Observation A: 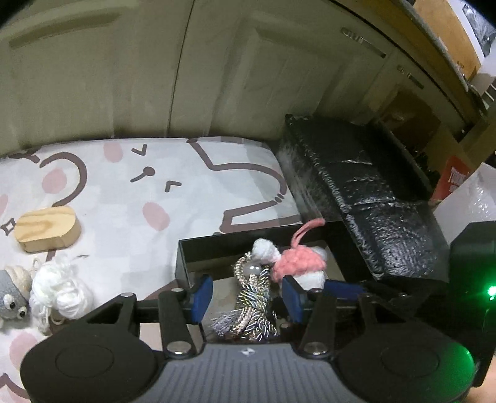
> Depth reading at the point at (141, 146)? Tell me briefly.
About 31.6 cm.
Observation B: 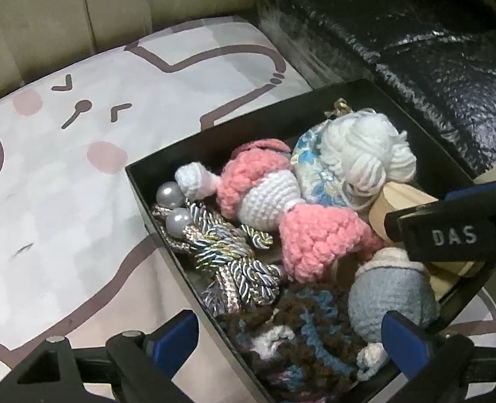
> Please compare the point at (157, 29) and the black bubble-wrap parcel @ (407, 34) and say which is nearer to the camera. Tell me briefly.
the black bubble-wrap parcel @ (407, 34)
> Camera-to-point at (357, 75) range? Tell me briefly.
Approximately 27.6 cm.
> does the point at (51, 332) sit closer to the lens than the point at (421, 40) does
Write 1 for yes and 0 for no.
1
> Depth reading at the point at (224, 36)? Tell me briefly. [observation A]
Roughly 19.2 cm.
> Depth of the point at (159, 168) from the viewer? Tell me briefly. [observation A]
I'd estimate 29.9 cm.
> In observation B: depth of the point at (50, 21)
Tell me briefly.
28.4 cm or so.
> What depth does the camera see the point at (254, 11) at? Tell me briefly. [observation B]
About 40.6 cm.
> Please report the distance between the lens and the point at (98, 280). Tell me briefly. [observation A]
20.9 cm or so.
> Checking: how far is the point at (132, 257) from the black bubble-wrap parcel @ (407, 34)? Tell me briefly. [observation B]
Approximately 30.0 cm.
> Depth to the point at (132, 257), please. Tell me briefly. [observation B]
Approximately 23.2 cm.
